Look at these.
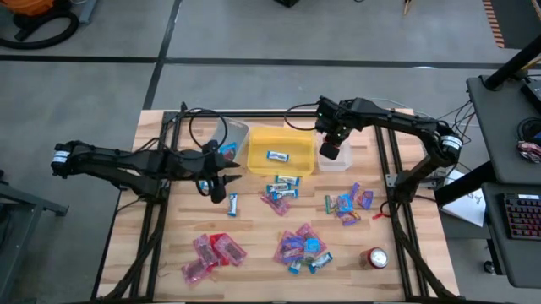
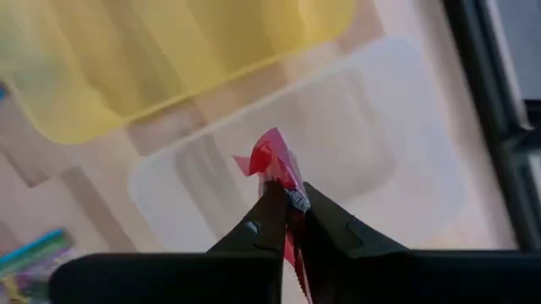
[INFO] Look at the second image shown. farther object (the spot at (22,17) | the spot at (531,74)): spot at (531,74)
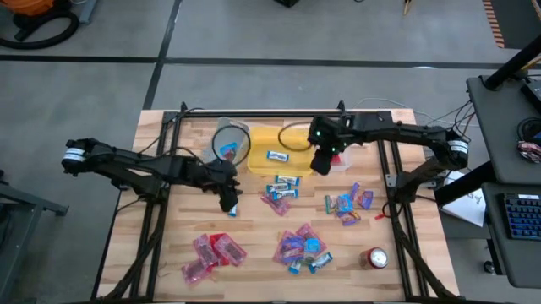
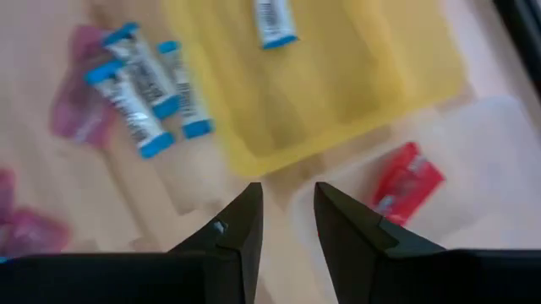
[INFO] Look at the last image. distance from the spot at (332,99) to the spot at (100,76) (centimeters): 21.7
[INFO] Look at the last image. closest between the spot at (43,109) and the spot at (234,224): spot at (234,224)
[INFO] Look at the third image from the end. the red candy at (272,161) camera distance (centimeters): 10.7
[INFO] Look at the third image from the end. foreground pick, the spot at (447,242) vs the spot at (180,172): spot at (180,172)
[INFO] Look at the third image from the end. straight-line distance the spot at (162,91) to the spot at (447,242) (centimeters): 28.7
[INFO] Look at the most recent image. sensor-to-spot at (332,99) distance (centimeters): 26.2
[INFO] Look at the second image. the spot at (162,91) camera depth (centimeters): 21.1
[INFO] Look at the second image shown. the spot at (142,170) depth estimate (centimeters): 21.9
